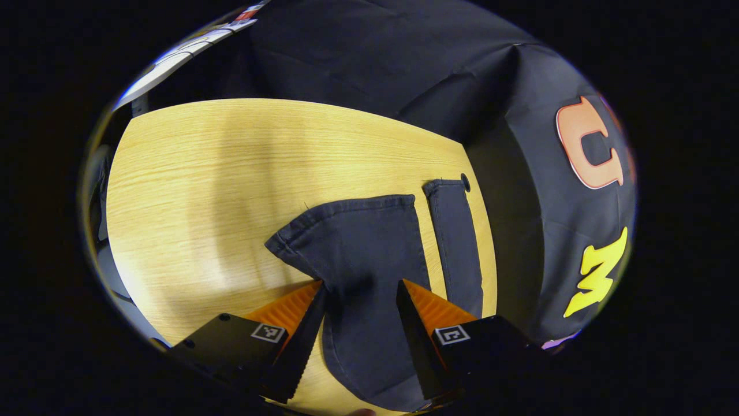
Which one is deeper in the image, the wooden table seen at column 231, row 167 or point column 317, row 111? Point column 317, row 111
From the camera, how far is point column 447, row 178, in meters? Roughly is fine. 0.34 meters
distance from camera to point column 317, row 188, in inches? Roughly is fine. 6 inches
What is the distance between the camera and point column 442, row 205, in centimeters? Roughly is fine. 28 centimeters
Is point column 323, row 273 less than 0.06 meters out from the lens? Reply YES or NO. NO
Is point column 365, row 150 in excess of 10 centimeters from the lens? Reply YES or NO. YES
